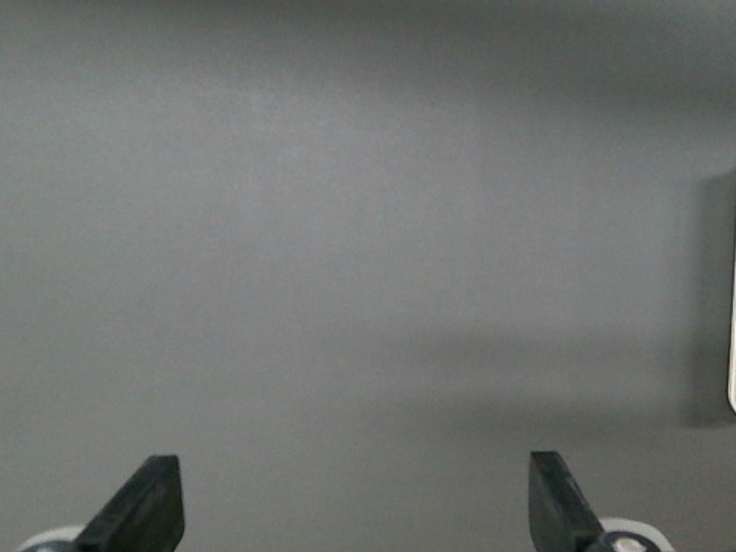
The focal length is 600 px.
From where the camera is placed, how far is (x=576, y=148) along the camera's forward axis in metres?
0.555

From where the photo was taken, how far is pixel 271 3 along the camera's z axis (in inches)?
21.46

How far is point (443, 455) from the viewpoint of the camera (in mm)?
597

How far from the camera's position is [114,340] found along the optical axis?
589 mm

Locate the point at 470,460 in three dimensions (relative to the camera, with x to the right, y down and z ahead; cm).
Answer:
(10.4, 18.5, 59.7)

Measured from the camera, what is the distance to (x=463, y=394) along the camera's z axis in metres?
0.588

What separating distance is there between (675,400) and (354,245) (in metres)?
0.356

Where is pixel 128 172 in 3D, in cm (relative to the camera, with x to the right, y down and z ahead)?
(-22.5, -9.7, 56.7)

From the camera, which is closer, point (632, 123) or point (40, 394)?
point (632, 123)

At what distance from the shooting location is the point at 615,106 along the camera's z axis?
54.8cm

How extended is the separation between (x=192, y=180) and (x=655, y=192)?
44.1 cm

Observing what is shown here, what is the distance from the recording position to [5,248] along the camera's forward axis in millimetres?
579

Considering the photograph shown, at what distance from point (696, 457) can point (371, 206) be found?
0.414 meters

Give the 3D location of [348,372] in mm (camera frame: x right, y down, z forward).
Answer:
(-19, 95, 587)

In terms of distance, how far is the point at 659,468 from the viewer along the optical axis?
1.947 ft

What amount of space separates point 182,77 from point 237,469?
0.383 m

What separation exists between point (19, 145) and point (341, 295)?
33.2 cm

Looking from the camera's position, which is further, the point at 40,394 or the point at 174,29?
the point at 40,394

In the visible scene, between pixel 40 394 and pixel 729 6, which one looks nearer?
pixel 729 6

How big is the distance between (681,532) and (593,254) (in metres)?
0.312

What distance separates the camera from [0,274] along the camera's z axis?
0.582 m
